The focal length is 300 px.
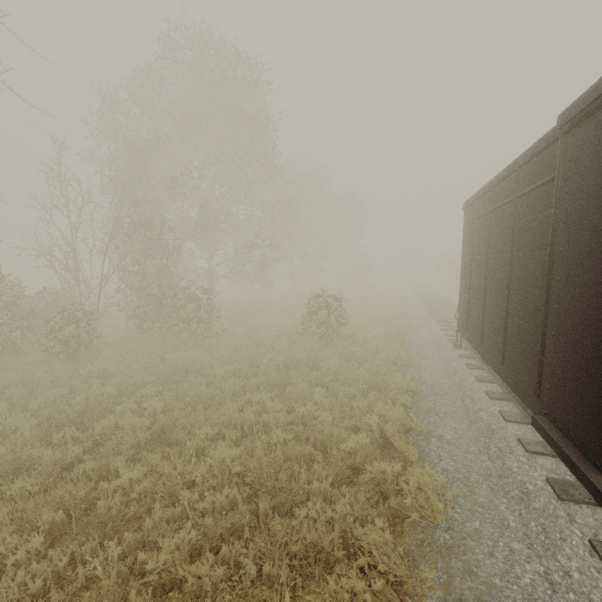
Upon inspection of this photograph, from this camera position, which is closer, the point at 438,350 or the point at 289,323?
the point at 438,350

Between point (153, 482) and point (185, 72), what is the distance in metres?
19.1

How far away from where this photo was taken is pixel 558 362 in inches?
138

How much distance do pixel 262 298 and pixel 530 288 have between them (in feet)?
83.9

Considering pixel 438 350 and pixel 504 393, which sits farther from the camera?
pixel 438 350

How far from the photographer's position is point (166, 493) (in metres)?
4.79

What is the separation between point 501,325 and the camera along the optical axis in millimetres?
5332

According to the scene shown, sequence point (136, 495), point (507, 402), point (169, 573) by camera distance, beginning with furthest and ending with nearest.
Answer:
1. point (507, 402)
2. point (136, 495)
3. point (169, 573)

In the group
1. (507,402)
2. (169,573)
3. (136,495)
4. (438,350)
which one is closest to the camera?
(169,573)

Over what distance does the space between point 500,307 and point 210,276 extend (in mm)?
19460

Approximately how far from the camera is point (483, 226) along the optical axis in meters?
6.66

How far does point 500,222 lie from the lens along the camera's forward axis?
5.54 metres

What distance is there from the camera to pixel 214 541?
392 cm

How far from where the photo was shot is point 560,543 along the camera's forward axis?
345cm

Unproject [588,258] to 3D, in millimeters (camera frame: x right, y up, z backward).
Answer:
(2877, 429, -3014)

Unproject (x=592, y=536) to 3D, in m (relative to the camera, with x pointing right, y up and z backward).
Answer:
(3.37, -2.73, -3.49)

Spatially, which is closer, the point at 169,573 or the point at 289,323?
the point at 169,573

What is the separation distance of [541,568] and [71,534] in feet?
19.6

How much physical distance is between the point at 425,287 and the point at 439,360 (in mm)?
28385

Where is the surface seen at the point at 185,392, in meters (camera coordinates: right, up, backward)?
(-3.30, -2.63, -8.62)

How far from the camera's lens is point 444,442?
5.60 meters

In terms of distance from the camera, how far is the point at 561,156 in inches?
139
